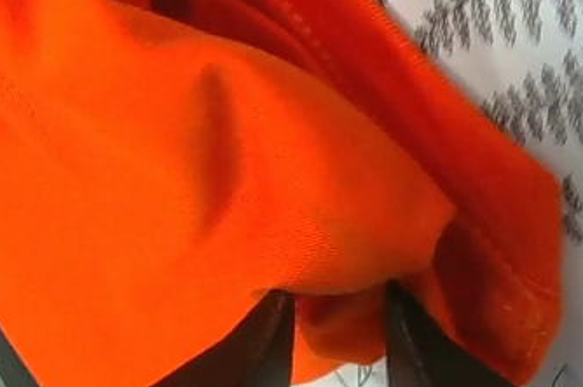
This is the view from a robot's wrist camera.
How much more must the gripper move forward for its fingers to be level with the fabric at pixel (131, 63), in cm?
2.5 cm
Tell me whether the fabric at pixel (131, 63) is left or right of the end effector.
Left
